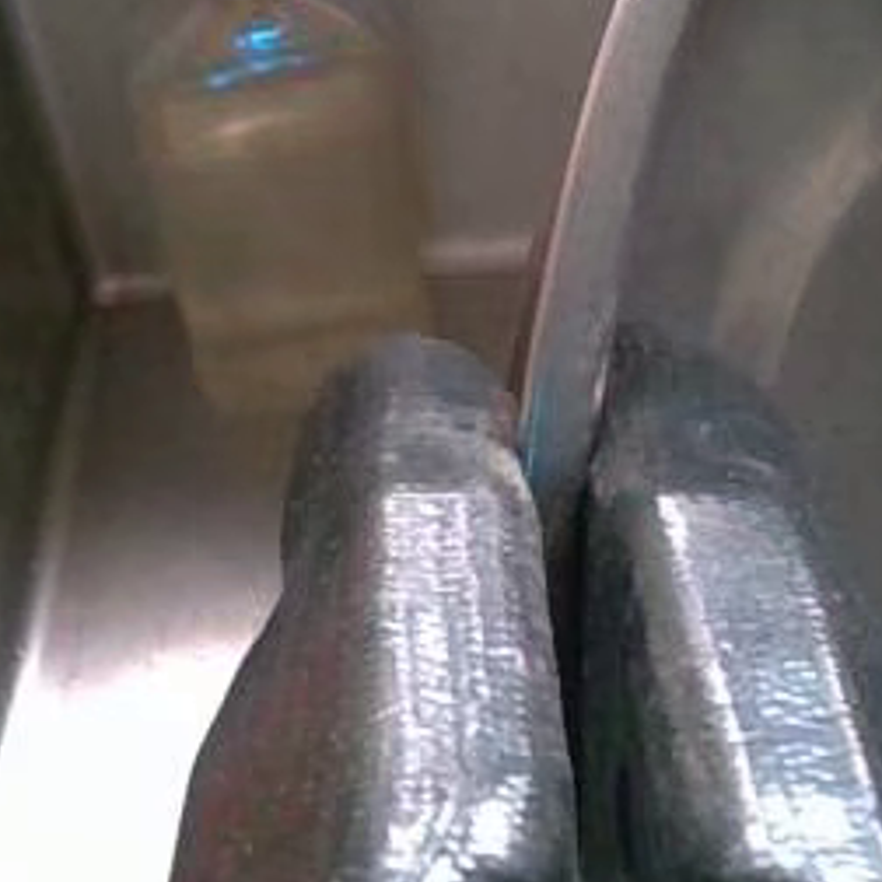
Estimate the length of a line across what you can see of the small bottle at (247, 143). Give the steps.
Real size ≈ 7.4 cm
Edge pixels: (142, 167), (405, 108)
Size in the image = √((405 − 142)² + (167 − 108)²) = 270 px
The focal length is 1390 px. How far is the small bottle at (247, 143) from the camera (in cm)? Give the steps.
Depth = focal length × real size / size in the image = 1390 × 7.4 / 270 = 38.1 cm
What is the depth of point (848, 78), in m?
0.15
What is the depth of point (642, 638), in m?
0.07
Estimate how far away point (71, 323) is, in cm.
43.8
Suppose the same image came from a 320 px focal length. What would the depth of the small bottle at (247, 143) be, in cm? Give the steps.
Depth = focal length × real size / size in the image = 320 × 7.4 / 270 = 8.8 cm
